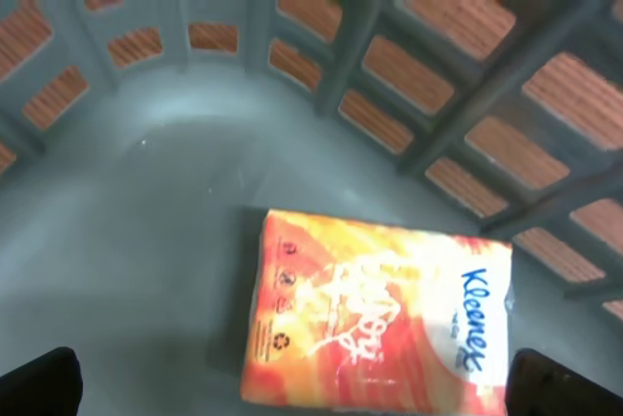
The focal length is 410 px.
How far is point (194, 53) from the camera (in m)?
0.146
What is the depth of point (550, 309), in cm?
14.2
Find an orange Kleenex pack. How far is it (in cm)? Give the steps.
Pixel: (379, 316)
Edges: (372, 410), (386, 227)
Span in pixels = √((386 − 372)² + (410 − 227)²) = 184 px
Real span ≈ 4.6 cm
Depth = focal length × real span / span in pixels = 410 × 4.6 / 184 = 10.2 cm
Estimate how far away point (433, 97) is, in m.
0.113
